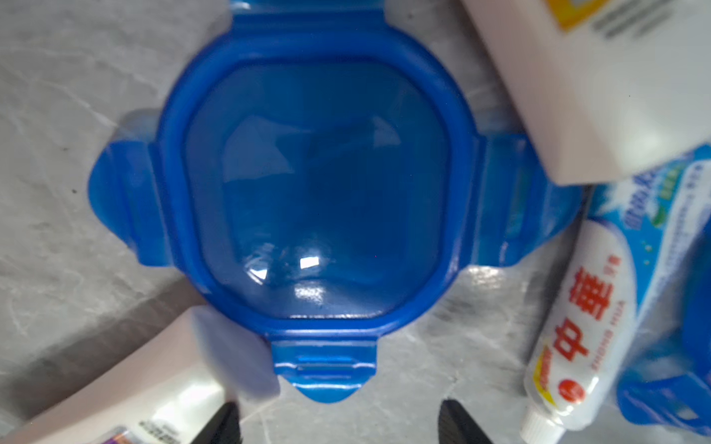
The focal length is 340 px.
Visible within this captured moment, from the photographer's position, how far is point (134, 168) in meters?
0.09

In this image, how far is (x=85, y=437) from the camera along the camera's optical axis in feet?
0.31

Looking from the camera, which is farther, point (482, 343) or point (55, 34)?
point (482, 343)

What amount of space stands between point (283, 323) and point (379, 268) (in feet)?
0.12

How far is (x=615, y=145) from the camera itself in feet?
0.22

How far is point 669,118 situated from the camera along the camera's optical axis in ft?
0.21

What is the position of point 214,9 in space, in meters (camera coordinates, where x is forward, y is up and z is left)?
(0.080, 0.047, 0.034)

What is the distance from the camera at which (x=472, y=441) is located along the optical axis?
77 millimetres

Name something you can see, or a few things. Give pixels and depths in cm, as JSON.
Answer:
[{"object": "blue lid", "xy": [316, 183], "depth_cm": 9.3}, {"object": "toothpaste tube", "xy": [588, 319], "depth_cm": 9.3}]

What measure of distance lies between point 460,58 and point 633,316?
0.250ft

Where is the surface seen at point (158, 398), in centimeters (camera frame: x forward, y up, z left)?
(9.1, -4.6, 5.5)

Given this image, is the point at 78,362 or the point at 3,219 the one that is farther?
the point at 78,362

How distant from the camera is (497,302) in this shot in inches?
4.28

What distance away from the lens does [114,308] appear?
0.11m

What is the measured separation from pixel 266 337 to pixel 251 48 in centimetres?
8.0

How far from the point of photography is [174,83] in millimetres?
86

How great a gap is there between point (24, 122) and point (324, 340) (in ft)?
0.34

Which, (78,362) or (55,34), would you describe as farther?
(78,362)
